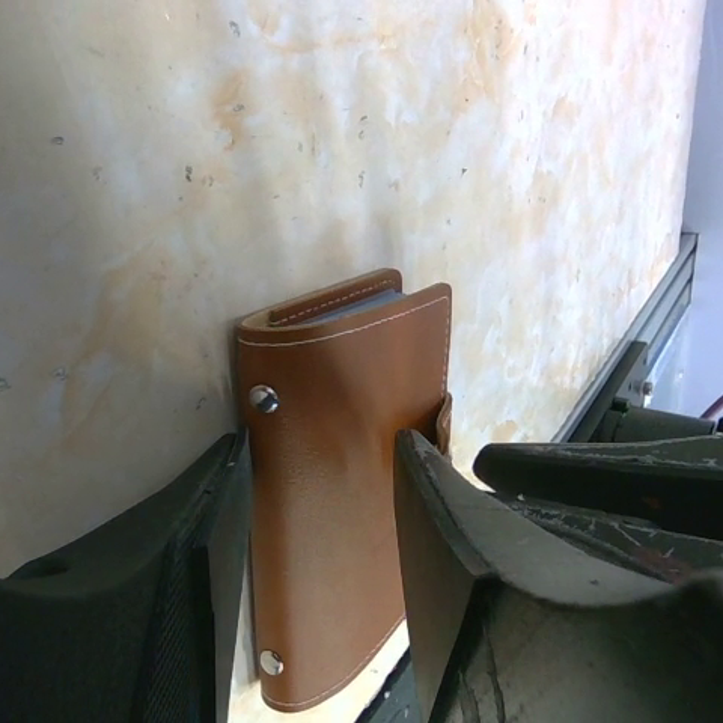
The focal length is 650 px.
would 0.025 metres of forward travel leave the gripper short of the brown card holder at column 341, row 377 No
